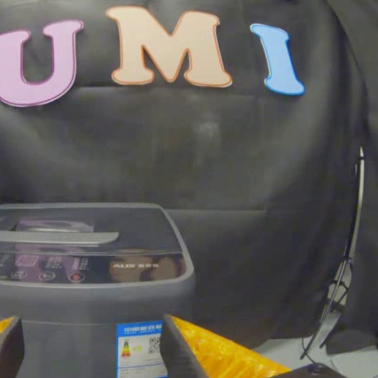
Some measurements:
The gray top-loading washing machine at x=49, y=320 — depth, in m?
0.214 m
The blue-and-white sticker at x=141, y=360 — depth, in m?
0.242 m
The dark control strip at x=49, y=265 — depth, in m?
0.264 m
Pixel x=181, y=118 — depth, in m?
0.754 m
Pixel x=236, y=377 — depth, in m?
0.082 m
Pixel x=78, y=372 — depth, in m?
0.225 m
